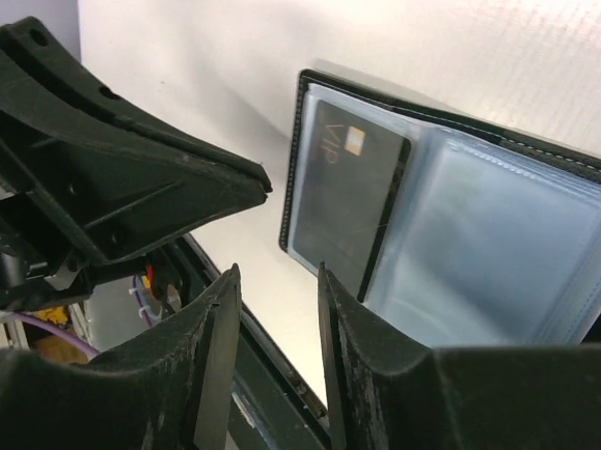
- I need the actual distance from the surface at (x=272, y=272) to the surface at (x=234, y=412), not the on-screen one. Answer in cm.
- About 17.6 centimeters
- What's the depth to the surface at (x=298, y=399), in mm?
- About 290 millimeters
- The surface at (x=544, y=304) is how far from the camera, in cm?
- About 13.0 centimeters
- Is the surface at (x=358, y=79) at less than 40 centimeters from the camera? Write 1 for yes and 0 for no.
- 1
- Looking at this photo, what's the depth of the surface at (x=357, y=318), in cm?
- About 9.6 centimeters
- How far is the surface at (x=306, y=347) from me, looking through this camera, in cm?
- About 26.0 centimeters
